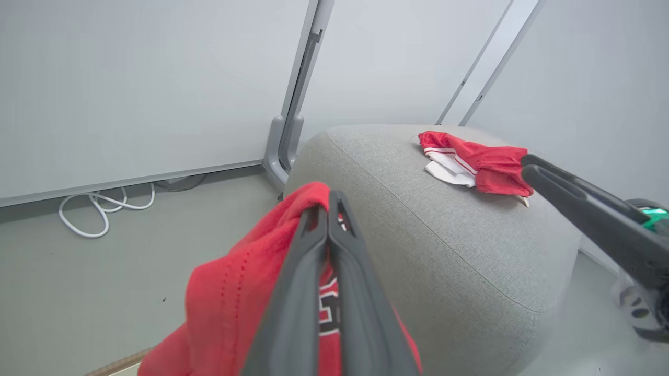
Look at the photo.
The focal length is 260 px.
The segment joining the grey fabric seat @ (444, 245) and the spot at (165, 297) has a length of 21in.
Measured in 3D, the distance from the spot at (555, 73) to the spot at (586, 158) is 15in.
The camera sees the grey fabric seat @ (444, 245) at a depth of 15in.
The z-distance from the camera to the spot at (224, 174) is 33in.
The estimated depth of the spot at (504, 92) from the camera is 49in.
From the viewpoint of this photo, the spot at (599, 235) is 5in away.
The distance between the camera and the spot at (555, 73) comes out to 42in.
